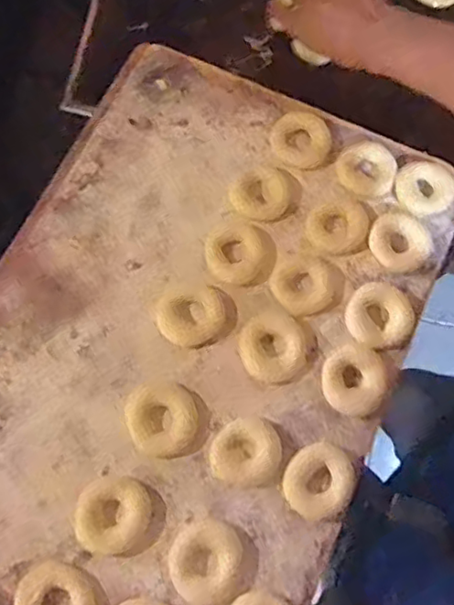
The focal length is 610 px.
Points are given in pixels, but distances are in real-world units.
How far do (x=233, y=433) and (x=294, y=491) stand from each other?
77 mm

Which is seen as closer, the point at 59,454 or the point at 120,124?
the point at 59,454

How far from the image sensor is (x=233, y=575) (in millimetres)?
591

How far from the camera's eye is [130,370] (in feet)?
2.077

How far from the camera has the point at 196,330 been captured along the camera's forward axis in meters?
0.638

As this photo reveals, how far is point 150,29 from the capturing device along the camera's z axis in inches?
31.67

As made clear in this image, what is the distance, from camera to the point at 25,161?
0.948 m

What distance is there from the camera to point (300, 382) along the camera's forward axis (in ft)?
2.077

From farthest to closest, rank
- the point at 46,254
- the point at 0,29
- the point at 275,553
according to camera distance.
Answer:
the point at 0,29 > the point at 46,254 > the point at 275,553

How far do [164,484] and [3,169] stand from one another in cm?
56.3

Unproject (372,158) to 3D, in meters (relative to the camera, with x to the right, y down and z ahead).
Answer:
(0.164, -0.163, 0.678)

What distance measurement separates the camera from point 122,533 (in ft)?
1.964

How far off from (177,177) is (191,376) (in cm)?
22.0

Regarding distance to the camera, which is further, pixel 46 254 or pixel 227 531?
pixel 46 254

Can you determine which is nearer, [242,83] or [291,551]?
[291,551]

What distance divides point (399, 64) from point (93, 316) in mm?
392

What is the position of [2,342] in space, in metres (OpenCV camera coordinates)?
(-0.233, 0.040, 0.642)

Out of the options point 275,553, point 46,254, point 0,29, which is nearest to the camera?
point 275,553

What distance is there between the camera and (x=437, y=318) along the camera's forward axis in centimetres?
154.5

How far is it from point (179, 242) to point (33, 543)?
0.320 m

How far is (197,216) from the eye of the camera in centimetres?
66.4

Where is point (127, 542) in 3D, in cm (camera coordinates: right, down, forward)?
(-9.2, 21.9, 59.6)

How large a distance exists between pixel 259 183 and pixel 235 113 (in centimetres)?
9.2
